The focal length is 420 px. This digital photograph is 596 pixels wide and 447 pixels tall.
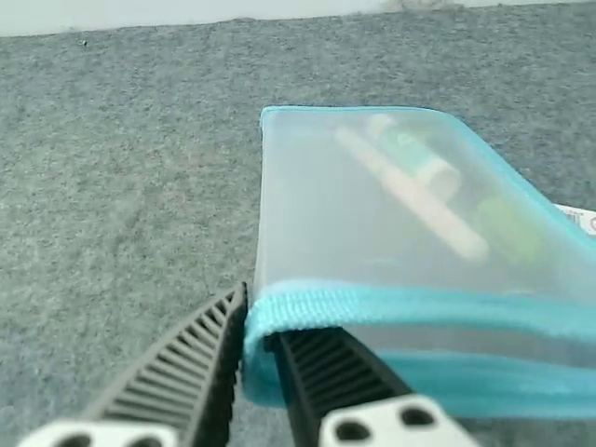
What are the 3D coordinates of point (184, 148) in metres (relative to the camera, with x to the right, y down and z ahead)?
(-0.071, -0.049, 0.267)

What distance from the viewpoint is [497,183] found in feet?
0.704

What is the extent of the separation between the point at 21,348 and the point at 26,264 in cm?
4.9

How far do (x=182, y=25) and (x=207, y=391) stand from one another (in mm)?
342

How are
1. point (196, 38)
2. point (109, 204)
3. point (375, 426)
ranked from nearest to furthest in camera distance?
point (375, 426) < point (109, 204) < point (196, 38)

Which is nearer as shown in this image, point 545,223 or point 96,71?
point 545,223

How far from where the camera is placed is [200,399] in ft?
0.270

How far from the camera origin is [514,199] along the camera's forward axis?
0.207m

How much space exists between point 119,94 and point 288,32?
0.141 meters

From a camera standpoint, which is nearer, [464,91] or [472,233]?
[472,233]

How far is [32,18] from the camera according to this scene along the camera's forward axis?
0.363 metres

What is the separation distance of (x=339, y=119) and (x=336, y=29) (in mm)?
134

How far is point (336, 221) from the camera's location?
0.196m

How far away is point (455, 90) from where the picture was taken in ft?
0.958

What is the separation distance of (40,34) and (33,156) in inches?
6.26

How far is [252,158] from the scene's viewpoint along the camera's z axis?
0.847 feet

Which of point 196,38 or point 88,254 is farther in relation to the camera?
point 196,38

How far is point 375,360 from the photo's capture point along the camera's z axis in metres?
0.093

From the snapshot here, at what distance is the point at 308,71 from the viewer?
313 millimetres

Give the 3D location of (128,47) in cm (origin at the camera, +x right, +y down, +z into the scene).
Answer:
(-13.4, -14.3, 33.9)

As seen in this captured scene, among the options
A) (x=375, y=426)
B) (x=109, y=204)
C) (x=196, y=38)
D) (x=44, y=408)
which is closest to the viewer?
(x=375, y=426)

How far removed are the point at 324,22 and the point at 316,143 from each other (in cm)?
16.7

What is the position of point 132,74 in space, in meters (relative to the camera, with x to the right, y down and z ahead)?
(-0.123, -0.113, 0.316)
